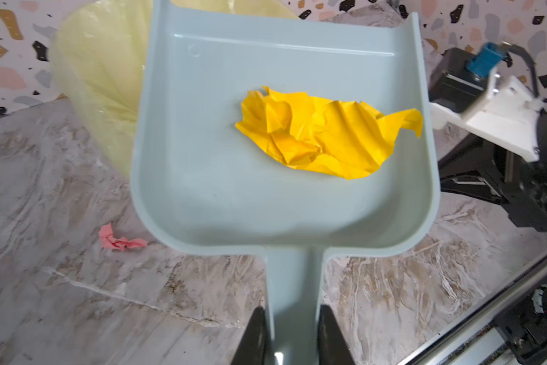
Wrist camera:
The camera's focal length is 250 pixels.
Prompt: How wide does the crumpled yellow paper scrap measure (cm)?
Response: Around 3.5 centimeters.

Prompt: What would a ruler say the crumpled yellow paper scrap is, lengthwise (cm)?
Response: Around 7.6 centimeters.

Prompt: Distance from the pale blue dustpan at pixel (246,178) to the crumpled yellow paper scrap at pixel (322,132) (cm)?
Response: Around 4.3 centimeters.

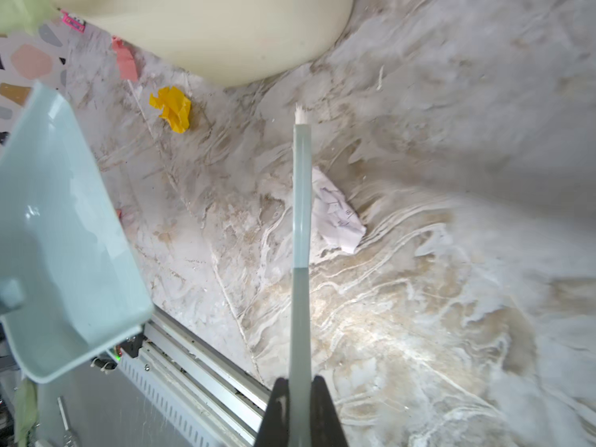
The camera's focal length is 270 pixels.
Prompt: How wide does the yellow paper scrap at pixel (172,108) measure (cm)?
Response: Around 4.0 centimeters.

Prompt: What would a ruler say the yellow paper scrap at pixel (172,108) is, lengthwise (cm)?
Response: Around 5.7 centimeters.

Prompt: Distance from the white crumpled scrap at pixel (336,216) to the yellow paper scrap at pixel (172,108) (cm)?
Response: Around 25.5 centimeters.

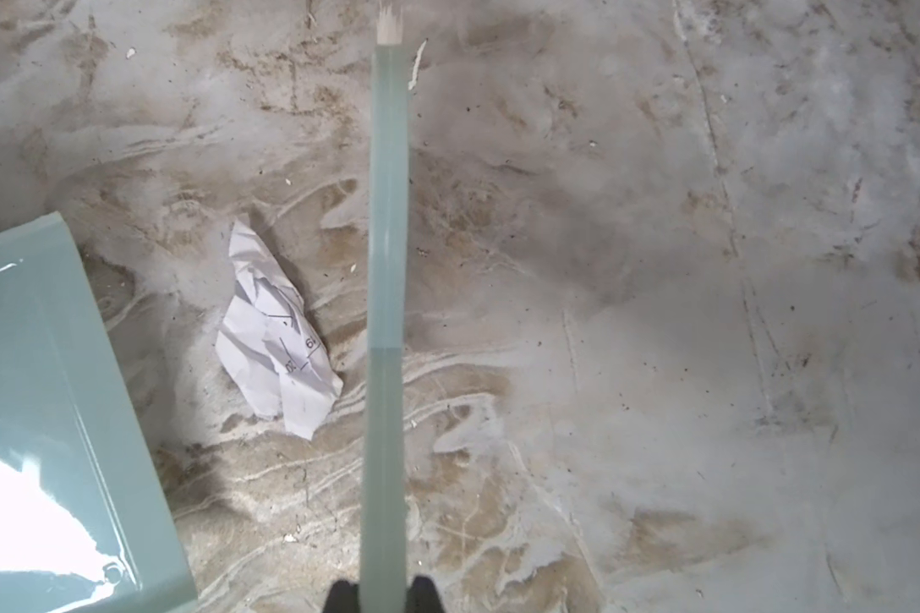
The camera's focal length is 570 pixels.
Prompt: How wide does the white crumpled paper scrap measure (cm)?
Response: Around 4.0 centimeters.

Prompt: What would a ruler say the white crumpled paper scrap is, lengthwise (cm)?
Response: Around 7.2 centimeters.

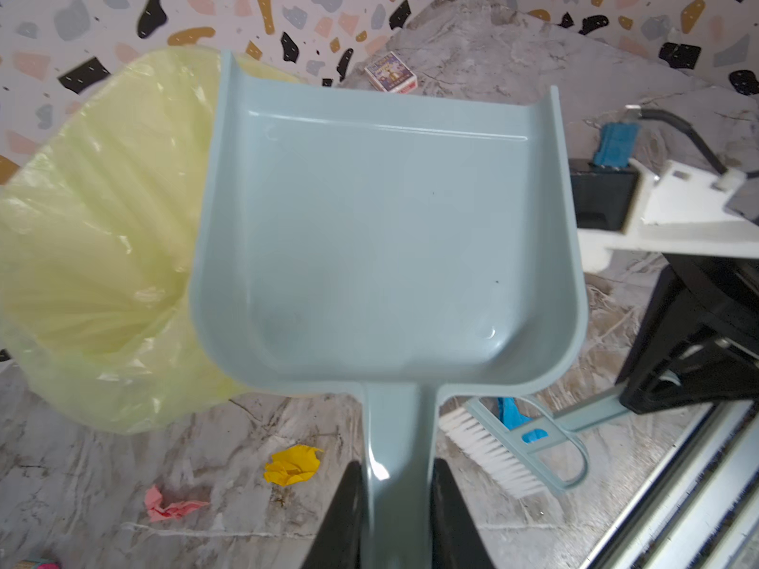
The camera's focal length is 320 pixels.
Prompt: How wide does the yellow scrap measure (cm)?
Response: Around 3.9 centimeters.

